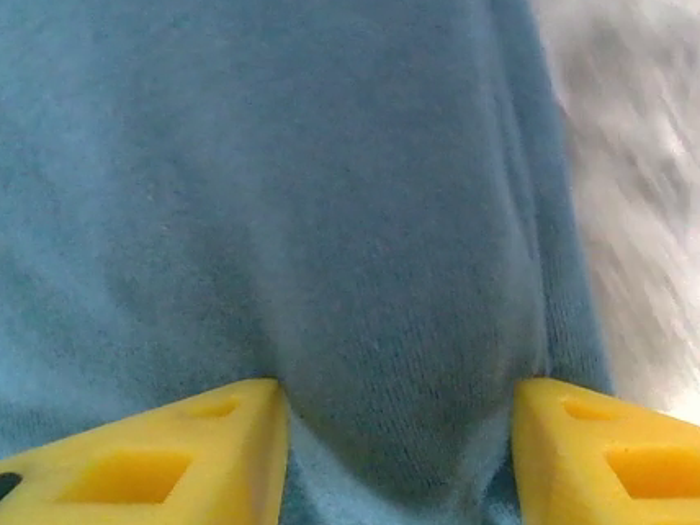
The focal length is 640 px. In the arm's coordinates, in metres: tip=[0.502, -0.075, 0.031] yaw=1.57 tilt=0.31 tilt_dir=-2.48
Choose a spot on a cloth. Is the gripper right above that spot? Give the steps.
Cloth: at (210, 123)
Going straight down, the gripper lands at: (399, 414)
Offset right in the image: about -0.027 m
Offset up in the image: about 0.041 m
Image right, in the arm's axes = (cos(yaw), sin(yaw)) = (cos(1.57), sin(1.57)) = (0.001, 1.000)
Image up, in the arm's axes = (-sin(yaw), cos(yaw)) = (-1.000, 0.001)
Move = offset right * image right + offset up * image up = -0.027 * (0.001, 1.000) + 0.041 * (-1.000, 0.001) = (-0.041, -0.027) m
Target = tip + move = (0.502, -0.075) + (-0.041, -0.027) = (0.461, -0.102) m
Distance to move = sqrt((-0.041)^2 + (-0.027)^2) = 0.049 m
Lined up (within 0.02 m)? 0.049 >= 0.02, so no
